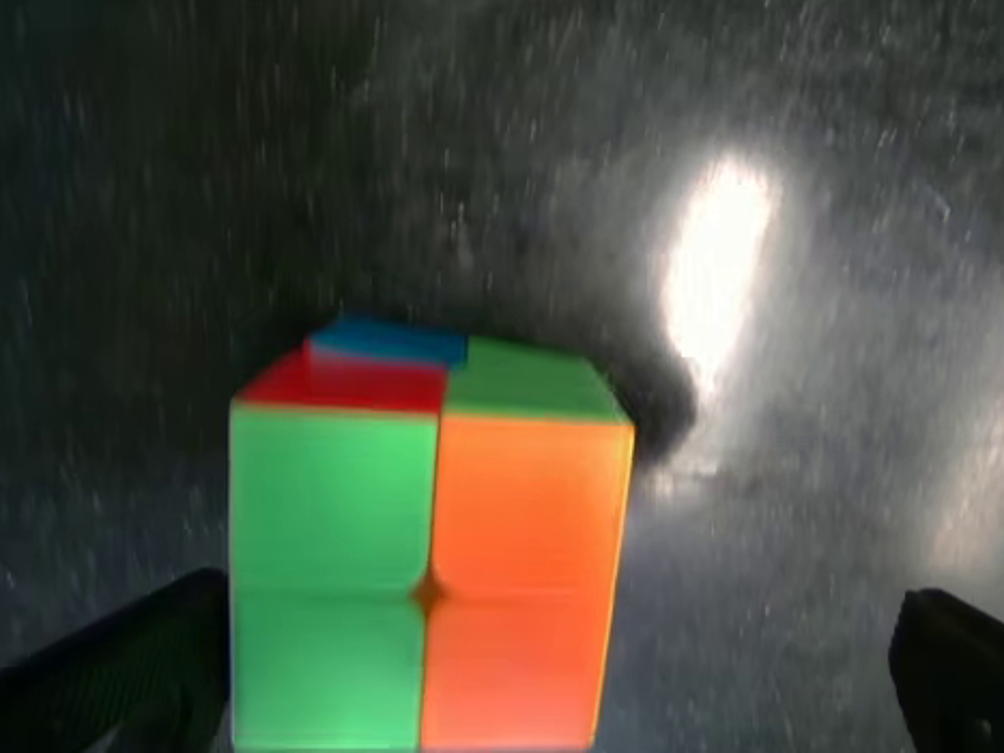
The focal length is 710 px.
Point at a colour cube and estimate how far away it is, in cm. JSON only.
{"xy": [428, 549], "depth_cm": 9.5}
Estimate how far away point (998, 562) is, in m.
0.172
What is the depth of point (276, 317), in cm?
13.5
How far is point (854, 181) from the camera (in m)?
0.145
